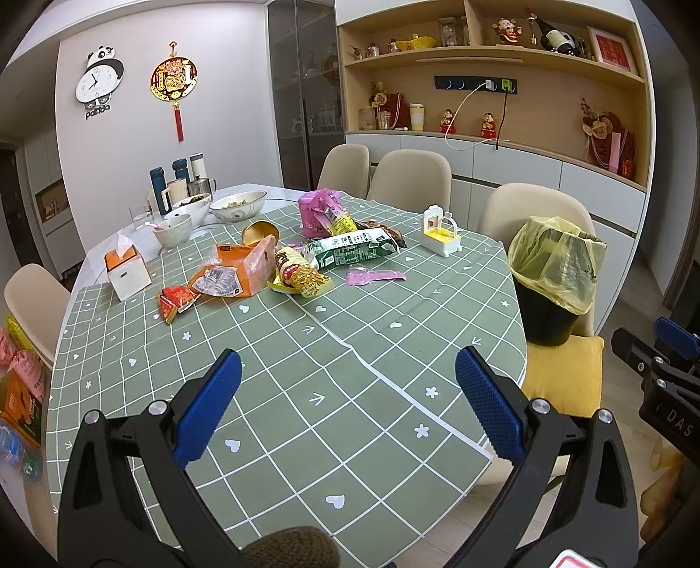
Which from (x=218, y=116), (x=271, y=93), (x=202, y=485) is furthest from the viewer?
(x=271, y=93)

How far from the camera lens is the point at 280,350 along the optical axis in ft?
1.02

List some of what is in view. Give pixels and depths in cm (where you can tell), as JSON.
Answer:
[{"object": "wall shelves", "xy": [489, 57]}, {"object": "bench", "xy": [565, 375], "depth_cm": 43.7}, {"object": "wrappers", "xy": [280, 266], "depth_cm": 40.8}]

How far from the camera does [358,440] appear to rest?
0.21 metres

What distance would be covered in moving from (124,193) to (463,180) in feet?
6.94

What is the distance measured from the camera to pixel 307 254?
18.28 inches

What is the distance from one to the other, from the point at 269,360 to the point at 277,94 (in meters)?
2.20

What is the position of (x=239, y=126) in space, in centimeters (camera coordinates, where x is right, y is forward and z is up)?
(-85.5, 177.5, 121.4)

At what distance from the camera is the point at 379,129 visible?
1472 mm

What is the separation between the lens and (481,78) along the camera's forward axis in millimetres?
987

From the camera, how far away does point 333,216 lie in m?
0.51

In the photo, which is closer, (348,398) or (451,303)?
(348,398)

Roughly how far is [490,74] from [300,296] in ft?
4.80

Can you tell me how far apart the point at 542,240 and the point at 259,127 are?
2174 mm

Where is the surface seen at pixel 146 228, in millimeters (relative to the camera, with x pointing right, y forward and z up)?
(-770, 812, 193)

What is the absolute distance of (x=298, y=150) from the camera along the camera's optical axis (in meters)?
1.89

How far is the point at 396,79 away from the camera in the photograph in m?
1.34

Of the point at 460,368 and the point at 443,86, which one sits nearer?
the point at 460,368
